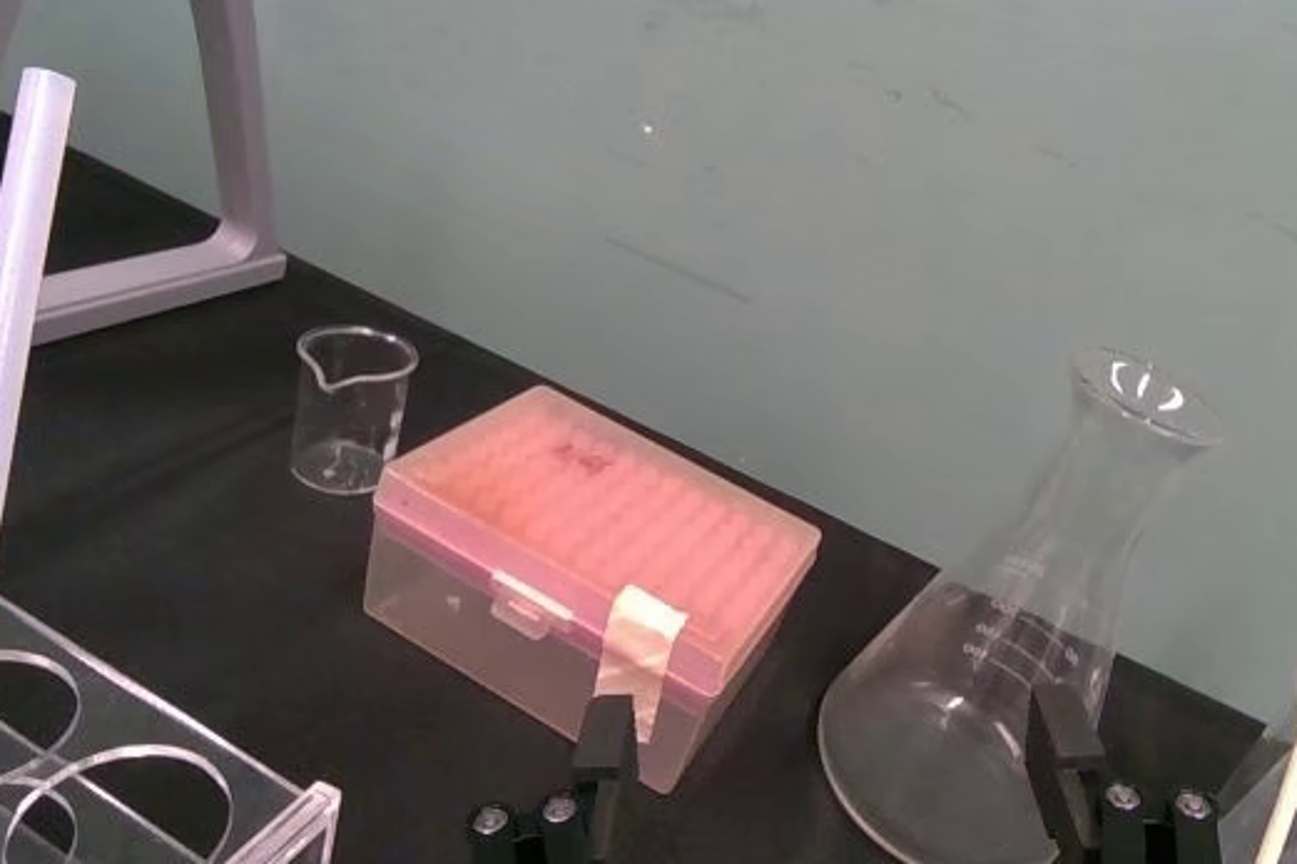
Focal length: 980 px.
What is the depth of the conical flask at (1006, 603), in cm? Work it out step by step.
Real size: about 15.7 cm
Opposite edges: (906, 862), (1105, 352)
Size in pixels = sqrt((1105 - 906)^2 + (862 - 352)^2) = 547 px
Depth = focal length * real size / size in pixels = 980 * 15.7 / 547 = 28.1 cm
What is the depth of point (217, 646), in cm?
27.6
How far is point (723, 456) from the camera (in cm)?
75.7
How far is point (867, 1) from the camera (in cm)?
61.0
